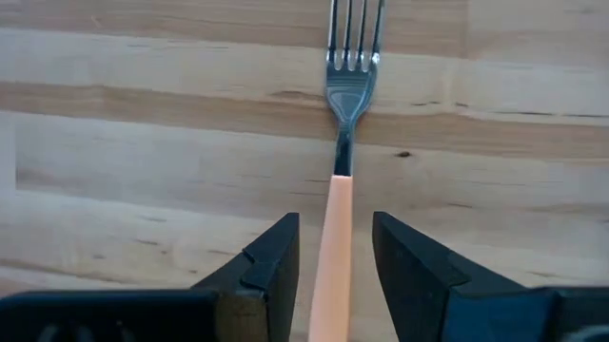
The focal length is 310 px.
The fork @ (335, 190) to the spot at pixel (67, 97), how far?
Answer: 0.157 m
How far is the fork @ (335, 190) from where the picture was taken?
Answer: 0.155 m
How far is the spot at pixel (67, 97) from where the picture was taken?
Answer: 0.170 m
